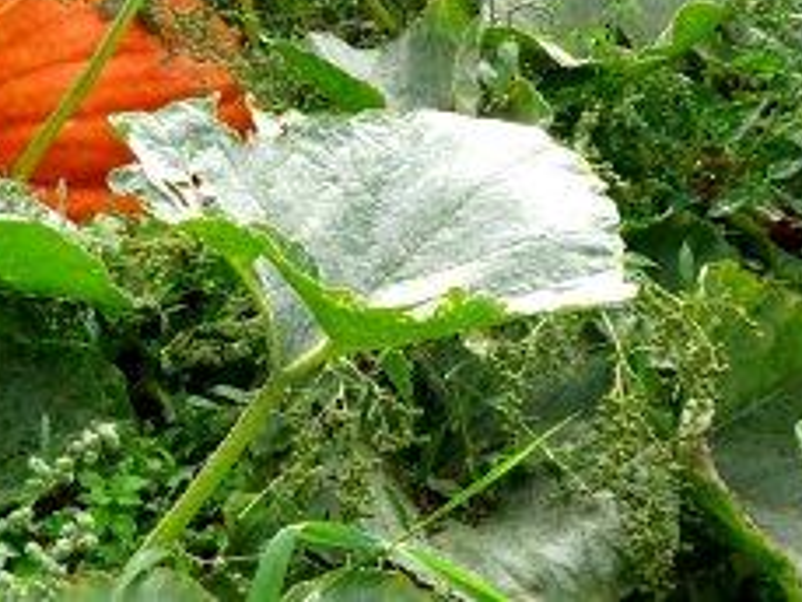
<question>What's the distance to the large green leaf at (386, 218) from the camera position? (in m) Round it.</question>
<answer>Roughly 2.1 meters</answer>
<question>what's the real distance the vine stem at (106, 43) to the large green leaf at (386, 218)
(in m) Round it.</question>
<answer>Roughly 0.4 meters</answer>
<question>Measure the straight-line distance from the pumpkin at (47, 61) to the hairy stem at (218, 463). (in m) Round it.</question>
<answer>Roughly 0.7 meters</answer>
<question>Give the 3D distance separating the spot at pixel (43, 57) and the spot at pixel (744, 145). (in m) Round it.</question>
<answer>Roughly 0.6 meters</answer>
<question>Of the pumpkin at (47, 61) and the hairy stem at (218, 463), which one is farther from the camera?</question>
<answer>The pumpkin</answer>
